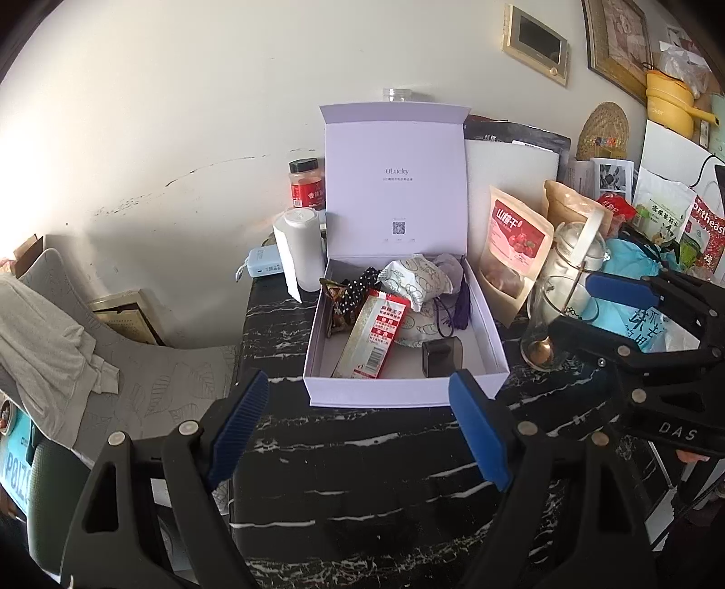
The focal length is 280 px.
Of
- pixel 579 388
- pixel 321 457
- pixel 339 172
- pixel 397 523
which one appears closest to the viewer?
pixel 397 523

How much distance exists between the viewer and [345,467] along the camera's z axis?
9.94 inches

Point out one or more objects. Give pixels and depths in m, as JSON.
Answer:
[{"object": "black marble table", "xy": [363, 476], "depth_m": 0.245}, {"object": "open lavender box", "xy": [403, 392], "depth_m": 0.285}, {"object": "small dark case", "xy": [442, 356], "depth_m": 0.320}, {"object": "red-and-white snack packet", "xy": [372, 335], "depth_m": 0.342}, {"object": "white bottle", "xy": [302, 254], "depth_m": 0.423}, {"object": "patterned pouch", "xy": [413, 281], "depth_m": 0.350}]

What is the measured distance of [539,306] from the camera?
318mm

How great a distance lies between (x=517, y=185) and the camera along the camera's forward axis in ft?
1.252

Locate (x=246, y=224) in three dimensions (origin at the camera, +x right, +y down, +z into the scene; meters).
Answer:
(-0.271, -0.166, 0.618)

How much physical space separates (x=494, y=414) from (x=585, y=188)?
0.663 meters

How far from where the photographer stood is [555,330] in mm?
123

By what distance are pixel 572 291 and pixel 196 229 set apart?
774mm

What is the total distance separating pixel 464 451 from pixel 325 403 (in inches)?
6.75

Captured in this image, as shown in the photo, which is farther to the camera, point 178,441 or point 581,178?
point 581,178

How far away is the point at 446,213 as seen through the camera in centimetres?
41.5

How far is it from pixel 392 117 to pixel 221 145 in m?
0.375

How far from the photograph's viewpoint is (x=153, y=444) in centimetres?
6.1

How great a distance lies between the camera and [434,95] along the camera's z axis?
0.491 metres

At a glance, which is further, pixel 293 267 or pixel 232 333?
pixel 232 333

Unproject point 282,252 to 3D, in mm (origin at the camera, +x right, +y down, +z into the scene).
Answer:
(-118, -62, 411)

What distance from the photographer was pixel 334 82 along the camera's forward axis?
1.490 ft
